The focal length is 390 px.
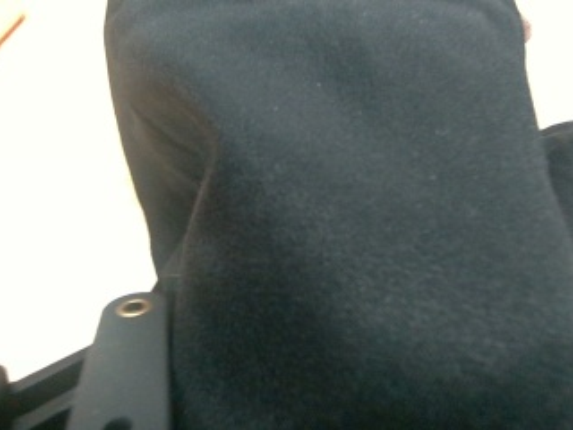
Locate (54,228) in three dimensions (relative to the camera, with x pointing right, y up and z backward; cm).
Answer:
(-7.5, -0.4, -12.5)

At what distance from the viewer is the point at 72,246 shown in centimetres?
12.1

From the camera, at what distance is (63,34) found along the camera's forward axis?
18.5 centimetres

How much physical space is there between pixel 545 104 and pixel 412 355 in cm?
16.5

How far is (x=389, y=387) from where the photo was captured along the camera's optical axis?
2.02 inches

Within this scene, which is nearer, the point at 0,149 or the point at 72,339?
the point at 72,339

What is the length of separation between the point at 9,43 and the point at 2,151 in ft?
0.237

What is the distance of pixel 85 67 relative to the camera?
172 mm

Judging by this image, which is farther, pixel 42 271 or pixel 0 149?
pixel 0 149

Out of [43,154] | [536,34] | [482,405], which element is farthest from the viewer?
[536,34]

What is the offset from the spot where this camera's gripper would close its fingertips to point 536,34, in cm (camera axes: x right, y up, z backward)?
(12.0, 10.1, -8.7)

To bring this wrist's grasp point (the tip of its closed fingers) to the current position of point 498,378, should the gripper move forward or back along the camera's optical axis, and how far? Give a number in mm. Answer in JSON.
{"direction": "back", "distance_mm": 62}

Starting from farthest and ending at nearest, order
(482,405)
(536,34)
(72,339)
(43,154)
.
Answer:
(536,34) → (43,154) → (72,339) → (482,405)

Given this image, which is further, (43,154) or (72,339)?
(43,154)

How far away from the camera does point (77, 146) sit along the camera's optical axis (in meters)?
0.145

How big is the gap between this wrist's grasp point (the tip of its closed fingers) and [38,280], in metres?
0.083

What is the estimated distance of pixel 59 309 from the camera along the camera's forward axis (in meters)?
0.110

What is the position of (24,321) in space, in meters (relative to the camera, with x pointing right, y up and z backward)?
(-0.074, -0.030, -0.108)

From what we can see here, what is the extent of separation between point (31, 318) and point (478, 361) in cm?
11.4

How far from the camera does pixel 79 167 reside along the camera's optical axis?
13.9cm

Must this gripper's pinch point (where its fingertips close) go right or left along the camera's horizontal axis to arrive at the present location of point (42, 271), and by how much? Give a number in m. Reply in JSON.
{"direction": "left", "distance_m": 0.082}

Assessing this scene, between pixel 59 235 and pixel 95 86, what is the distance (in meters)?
0.075

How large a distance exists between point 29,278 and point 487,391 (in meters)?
0.122

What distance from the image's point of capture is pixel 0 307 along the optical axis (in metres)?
0.110

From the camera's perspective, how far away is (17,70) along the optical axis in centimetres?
16.9

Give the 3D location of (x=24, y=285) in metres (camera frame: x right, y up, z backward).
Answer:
(-0.078, -0.021, -0.114)
